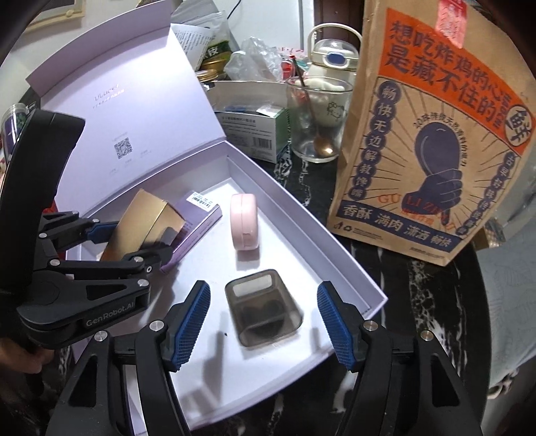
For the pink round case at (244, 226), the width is 2.1cm.
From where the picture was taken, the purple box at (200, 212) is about 20.5cm away.
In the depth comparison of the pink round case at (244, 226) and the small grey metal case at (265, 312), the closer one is the small grey metal case.
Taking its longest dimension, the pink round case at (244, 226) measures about 4.7cm.
